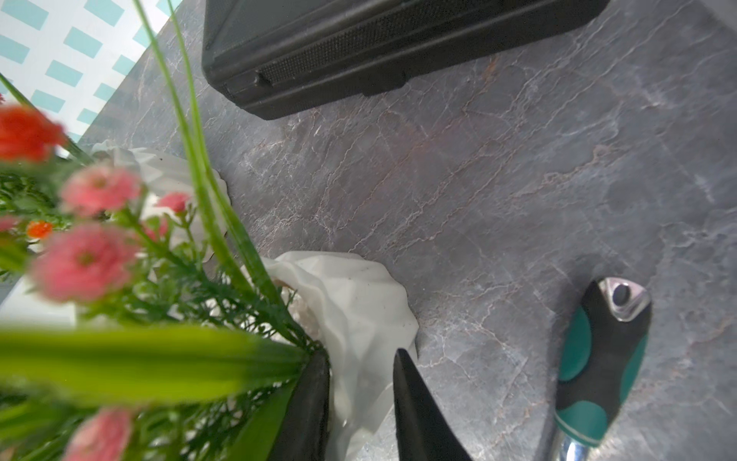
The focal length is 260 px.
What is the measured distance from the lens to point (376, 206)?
17.3cm

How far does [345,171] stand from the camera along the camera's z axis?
187 millimetres

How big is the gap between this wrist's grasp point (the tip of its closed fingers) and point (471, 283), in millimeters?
79

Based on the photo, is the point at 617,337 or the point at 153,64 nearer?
the point at 617,337

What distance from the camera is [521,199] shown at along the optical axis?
13.7 cm

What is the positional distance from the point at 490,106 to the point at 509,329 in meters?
0.115

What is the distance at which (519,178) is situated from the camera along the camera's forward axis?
138 mm

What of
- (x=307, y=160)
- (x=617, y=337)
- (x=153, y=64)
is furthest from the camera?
(x=153, y=64)

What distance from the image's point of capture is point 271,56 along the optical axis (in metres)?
0.151

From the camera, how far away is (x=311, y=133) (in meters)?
0.205

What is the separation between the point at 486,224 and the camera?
14.3cm

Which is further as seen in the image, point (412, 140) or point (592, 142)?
point (412, 140)

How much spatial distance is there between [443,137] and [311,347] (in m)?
0.131

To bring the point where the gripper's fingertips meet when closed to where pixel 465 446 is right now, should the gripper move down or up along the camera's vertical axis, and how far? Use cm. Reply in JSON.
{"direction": "down", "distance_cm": 5.9}

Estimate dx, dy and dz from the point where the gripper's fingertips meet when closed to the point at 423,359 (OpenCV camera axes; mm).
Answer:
(35, 23, 54)

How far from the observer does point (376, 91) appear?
0.570 feet

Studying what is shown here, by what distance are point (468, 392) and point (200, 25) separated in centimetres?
41.4

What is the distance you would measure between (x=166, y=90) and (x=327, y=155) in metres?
0.261

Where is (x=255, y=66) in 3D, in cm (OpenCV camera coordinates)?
(-6.5, -8.9, 15.7)

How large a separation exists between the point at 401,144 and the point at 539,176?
80 millimetres

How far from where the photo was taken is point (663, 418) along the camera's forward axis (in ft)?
0.348

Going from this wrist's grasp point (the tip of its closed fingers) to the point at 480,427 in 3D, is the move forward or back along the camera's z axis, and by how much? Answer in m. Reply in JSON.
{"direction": "forward", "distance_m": 0.038}

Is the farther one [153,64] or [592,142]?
[153,64]

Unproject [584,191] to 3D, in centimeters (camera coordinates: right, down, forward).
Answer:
(10.8, -1.4, 12.6)

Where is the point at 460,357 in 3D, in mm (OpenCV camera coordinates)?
(54, 68, 141)

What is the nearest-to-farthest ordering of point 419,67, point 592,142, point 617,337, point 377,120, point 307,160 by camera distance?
point 617,337 < point 592,142 < point 419,67 < point 377,120 < point 307,160

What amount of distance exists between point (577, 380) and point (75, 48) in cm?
61.7
